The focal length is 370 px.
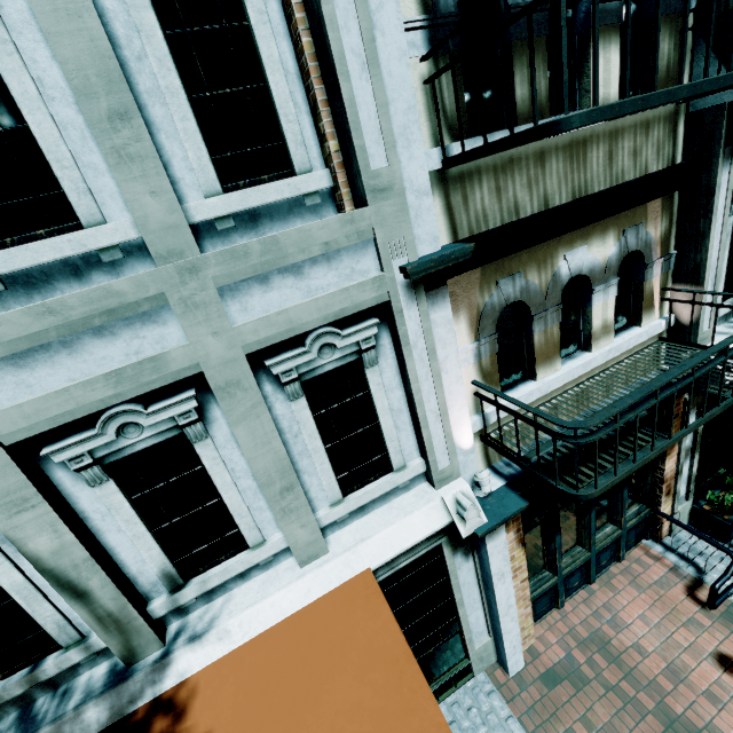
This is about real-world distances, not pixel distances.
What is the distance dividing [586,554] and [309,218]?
6.61 metres

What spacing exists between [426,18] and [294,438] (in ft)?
11.8

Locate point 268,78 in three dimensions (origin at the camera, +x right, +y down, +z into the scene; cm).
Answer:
(-74, -218, 278)

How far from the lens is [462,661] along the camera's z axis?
543 cm

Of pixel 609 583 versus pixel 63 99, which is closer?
pixel 63 99

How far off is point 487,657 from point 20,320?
6961 millimetres

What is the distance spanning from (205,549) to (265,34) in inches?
167

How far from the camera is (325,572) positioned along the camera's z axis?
11.8 ft

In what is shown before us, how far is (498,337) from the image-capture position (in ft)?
14.3

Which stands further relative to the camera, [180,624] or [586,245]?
[586,245]

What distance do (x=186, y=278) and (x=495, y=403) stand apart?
3107mm

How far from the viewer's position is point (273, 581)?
3.58m

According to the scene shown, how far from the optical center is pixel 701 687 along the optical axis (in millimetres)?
4867

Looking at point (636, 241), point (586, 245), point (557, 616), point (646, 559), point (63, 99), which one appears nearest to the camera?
point (63, 99)

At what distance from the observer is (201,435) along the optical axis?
9.86 feet

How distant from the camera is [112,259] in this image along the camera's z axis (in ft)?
8.89

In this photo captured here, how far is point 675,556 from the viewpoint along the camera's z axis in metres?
6.36

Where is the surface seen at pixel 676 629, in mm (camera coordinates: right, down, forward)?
(4643, 3939, 5492)

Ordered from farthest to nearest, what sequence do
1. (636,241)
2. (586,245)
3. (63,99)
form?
1. (636,241)
2. (586,245)
3. (63,99)

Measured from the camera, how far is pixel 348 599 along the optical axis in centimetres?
350

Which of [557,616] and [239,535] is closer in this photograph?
[239,535]

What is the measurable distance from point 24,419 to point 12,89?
81.0 inches

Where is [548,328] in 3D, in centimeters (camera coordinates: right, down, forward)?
(218, -46, 441)
